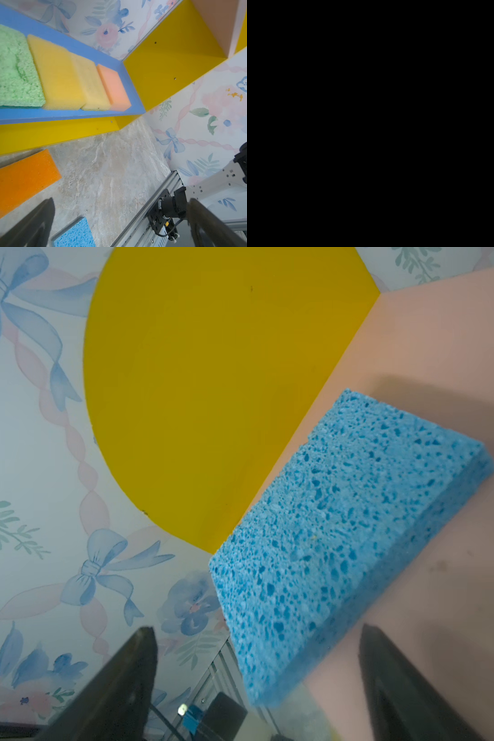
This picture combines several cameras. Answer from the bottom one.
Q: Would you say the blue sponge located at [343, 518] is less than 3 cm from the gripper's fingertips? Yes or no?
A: No
